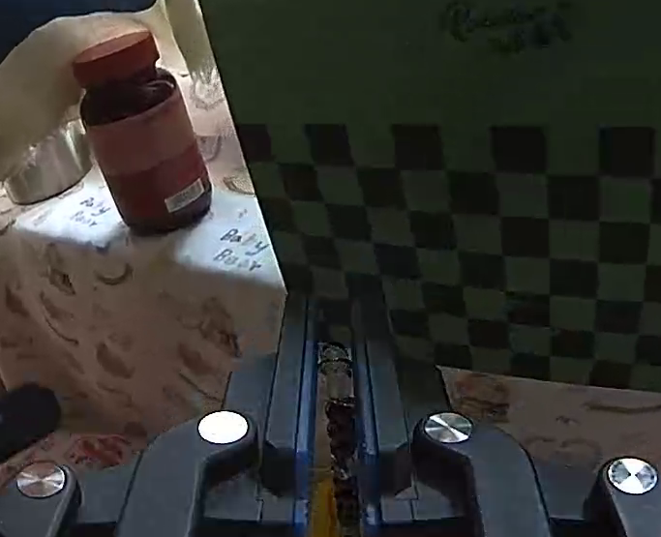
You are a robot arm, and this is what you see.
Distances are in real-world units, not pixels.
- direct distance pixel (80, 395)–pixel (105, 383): 68mm.
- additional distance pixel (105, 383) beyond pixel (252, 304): 145mm.
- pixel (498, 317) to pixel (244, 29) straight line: 112mm.
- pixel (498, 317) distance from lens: 175mm.
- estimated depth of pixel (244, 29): 151mm.
